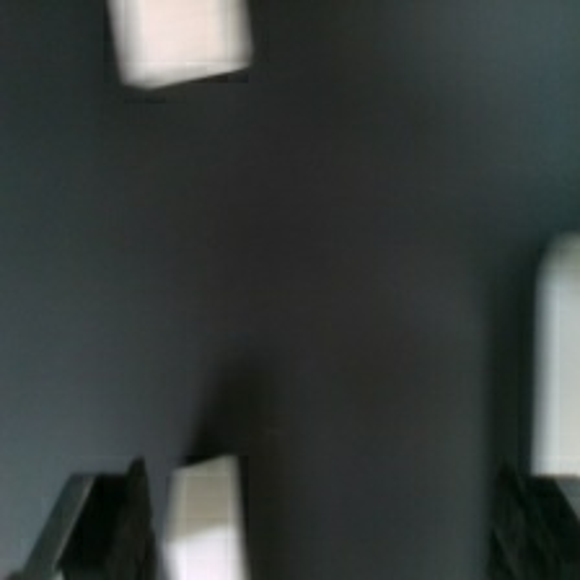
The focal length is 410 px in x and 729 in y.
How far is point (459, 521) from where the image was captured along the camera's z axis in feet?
0.61

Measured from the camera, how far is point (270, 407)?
168mm

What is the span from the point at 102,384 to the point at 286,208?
0.08 m

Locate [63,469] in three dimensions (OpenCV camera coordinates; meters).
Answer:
(-0.091, 0.041, 0.161)

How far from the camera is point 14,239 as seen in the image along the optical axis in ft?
0.49

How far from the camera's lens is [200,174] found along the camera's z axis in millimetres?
155

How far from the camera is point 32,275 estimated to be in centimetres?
15.1

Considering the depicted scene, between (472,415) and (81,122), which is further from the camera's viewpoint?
(472,415)

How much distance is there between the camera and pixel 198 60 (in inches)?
5.22

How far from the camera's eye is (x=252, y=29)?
0.495ft

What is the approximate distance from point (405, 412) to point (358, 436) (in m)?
0.02

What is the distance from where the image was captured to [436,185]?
0.545 feet

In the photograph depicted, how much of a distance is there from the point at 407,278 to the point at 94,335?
0.408 ft

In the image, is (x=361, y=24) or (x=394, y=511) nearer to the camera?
(x=361, y=24)

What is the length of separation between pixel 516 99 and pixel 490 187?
2.2cm

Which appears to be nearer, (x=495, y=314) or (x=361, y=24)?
(x=361, y=24)

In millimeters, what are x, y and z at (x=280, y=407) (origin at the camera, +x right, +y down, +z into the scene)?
(-5, 29, 169)

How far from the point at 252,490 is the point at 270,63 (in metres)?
0.10

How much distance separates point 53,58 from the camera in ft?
0.47

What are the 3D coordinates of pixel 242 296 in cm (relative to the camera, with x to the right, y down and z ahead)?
(-2.1, 0.2, 16.2)

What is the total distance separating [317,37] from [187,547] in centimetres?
11.5
